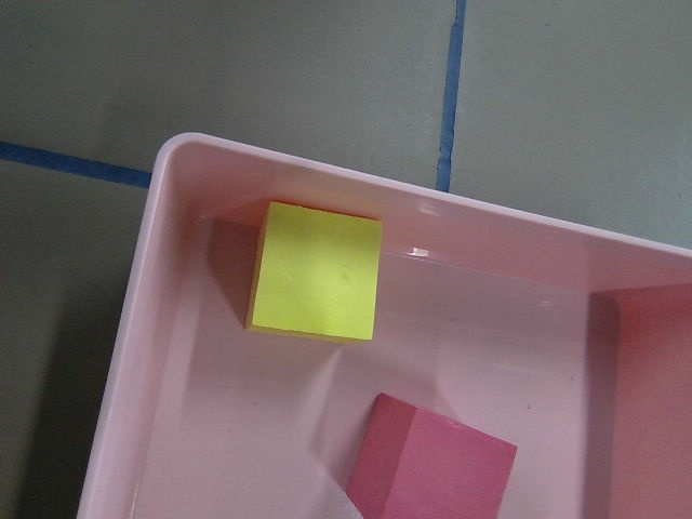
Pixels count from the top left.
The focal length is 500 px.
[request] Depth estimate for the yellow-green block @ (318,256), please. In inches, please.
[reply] The depth is 10.1 in.
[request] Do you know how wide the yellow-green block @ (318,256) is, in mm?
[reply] The yellow-green block @ (318,256): about 63 mm.
